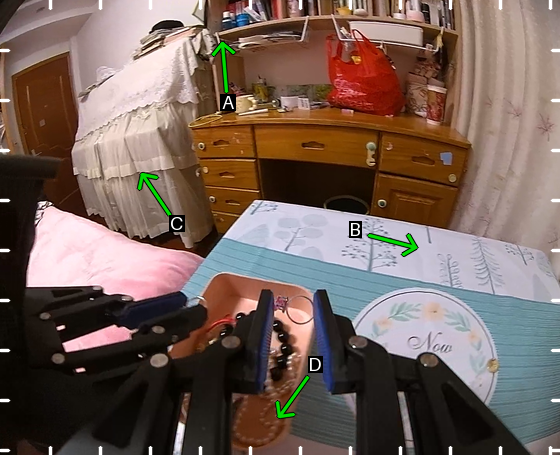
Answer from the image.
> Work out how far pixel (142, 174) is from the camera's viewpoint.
Around 119.8 centimetres.
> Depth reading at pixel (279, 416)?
Roughly 17.1 centimetres from the viewpoint.
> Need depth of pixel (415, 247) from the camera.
The depth is 33.4 centimetres.
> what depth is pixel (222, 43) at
It's roughly 90.4 centimetres from the lens.
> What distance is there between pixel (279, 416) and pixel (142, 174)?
About 138.9 centimetres.
